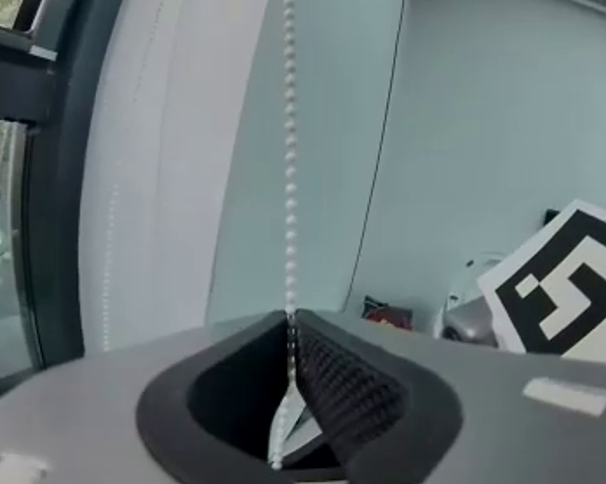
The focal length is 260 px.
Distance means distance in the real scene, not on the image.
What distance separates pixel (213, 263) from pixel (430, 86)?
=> It's about 1674 mm.
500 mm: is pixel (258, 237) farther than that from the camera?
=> no
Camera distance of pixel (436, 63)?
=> About 1270 mm.
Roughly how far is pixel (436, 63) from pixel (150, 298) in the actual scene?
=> Close to 1811 mm.
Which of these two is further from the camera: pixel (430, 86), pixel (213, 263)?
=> I'd go with pixel (430, 86).
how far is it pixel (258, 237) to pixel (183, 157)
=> Best guess: 91 mm.
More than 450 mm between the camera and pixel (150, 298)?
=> no
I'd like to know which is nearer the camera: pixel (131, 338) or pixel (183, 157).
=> Looks like pixel (183, 157).
